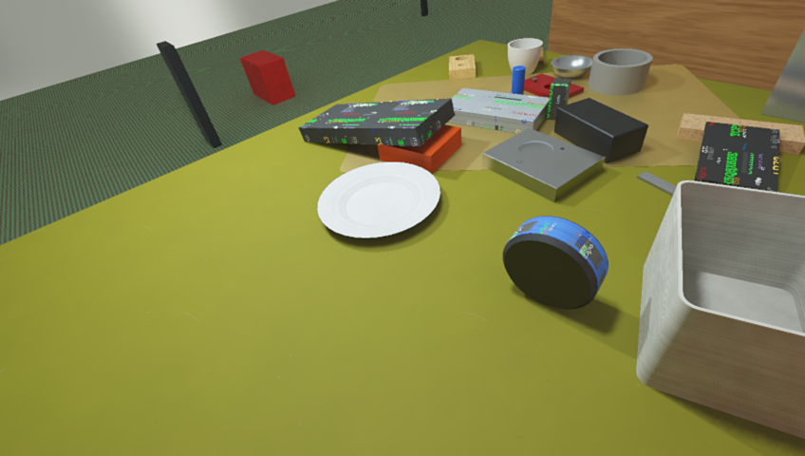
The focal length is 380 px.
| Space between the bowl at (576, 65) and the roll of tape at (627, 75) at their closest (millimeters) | 7 |
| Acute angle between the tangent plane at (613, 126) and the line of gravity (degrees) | 90 |
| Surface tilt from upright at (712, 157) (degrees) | 81 |
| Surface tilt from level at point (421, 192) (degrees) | 20 |
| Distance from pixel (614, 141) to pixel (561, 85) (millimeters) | 142 |
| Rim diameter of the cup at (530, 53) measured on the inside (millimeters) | 61 |
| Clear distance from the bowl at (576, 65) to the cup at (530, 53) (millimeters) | 25 |
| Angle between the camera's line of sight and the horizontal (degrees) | 41 |
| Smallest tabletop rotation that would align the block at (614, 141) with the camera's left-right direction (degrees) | 68 |
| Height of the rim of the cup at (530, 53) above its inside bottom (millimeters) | 46 |
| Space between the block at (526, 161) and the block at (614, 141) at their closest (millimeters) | 17 |
